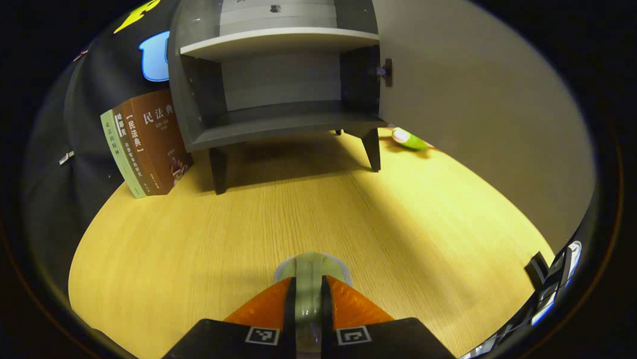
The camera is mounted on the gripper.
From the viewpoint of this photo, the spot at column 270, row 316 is 0.08 m away.
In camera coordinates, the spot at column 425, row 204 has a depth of 0.31 m.
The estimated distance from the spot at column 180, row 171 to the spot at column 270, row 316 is 0.49 m.
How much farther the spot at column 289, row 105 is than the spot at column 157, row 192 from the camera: 0.12 m.
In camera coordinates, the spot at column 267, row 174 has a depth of 0.40 m.
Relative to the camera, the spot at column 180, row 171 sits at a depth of 0.41 m.
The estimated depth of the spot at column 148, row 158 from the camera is 0.30 m.
